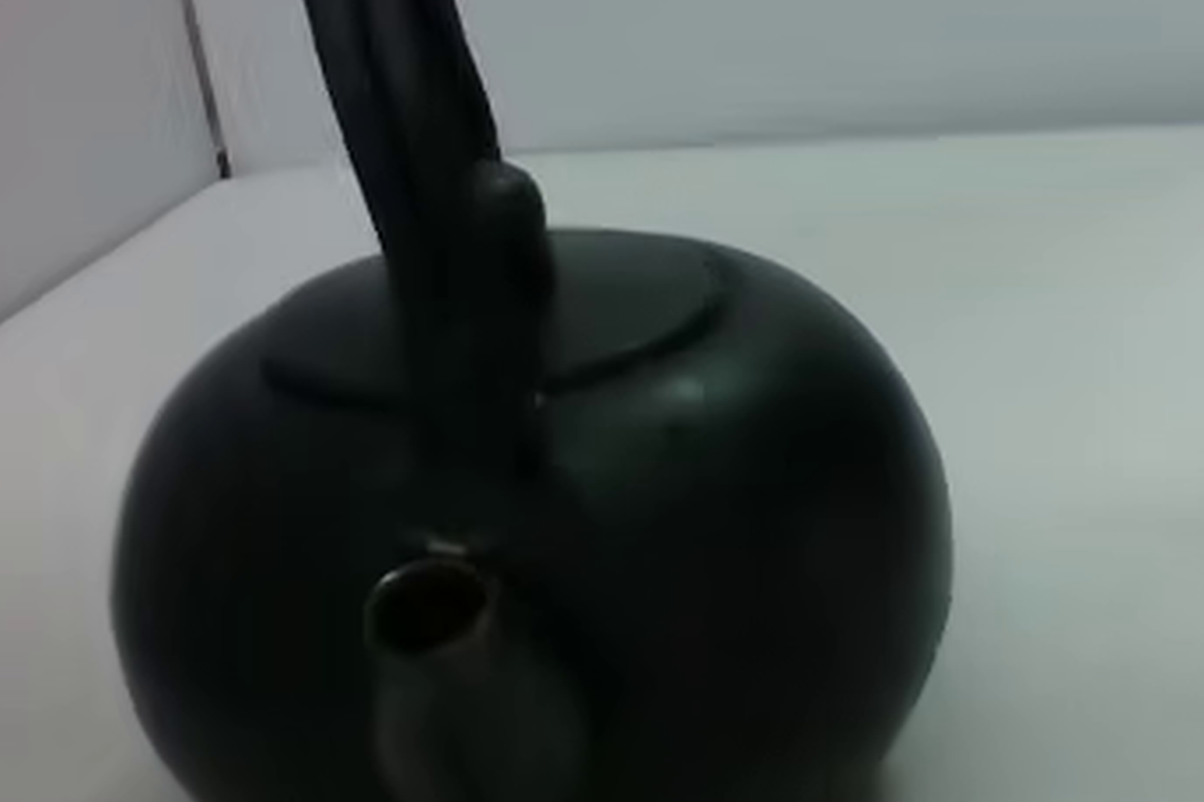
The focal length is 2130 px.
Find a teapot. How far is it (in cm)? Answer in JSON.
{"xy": [540, 555], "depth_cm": 28.6}
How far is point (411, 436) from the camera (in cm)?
29.3
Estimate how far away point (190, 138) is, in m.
0.752
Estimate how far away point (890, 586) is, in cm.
32.1
